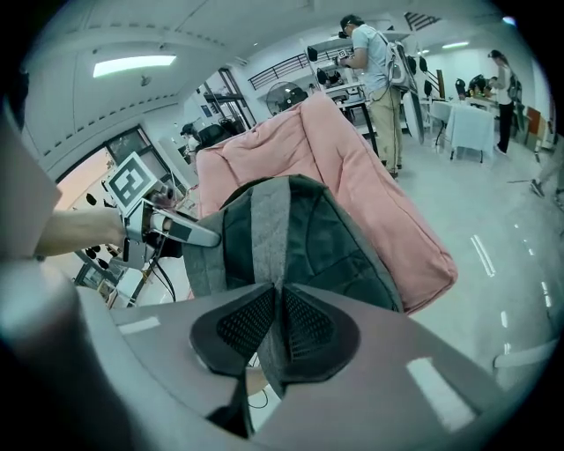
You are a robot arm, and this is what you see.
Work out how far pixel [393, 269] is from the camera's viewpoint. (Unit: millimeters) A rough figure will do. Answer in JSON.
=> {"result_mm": 196}
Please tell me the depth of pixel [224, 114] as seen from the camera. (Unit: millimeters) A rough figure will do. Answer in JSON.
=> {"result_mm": 3801}
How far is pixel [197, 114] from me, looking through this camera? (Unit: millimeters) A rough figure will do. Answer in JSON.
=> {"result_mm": 2983}
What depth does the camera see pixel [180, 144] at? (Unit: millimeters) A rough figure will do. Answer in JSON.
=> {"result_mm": 2308}
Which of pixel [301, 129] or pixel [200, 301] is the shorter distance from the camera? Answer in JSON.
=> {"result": "pixel [200, 301]"}
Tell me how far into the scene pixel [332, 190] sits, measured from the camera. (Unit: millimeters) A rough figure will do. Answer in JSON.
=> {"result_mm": 468}
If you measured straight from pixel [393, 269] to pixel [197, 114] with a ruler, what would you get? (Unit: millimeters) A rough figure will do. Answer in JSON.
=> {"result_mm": 5120}
